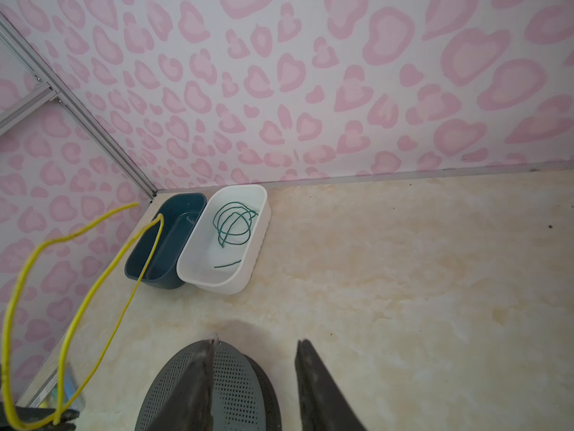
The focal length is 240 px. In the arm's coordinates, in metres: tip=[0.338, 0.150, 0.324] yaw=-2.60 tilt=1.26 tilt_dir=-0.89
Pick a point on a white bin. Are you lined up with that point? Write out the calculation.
White bin: at (260, 231)
Spot straight below the gripper: (352, 428)
Gap right in the picture ≈ -0.097 m
Gap up in the picture ≈ 0.307 m
Picture right, in the arm's axes = (cos(yaw), sin(yaw)) = (cos(-2.60), sin(-2.60)) = (-0.857, -0.516)
Picture up, in the arm's axes = (-sin(yaw), cos(yaw)) = (0.516, -0.857)
Move = gap right × picture right + gap up × picture up = -0.097 × (-0.857, -0.516) + 0.307 × (0.516, -0.857) = (0.242, -0.213) m
Goal = tip + move = (0.338, 0.150) + (0.242, -0.213) = (0.580, -0.063) m
Length of the move = √(0.242² + (-0.213)²) = 0.322 m
Lined up (within 0.02 m)? 0.322 ≥ 0.02, so no
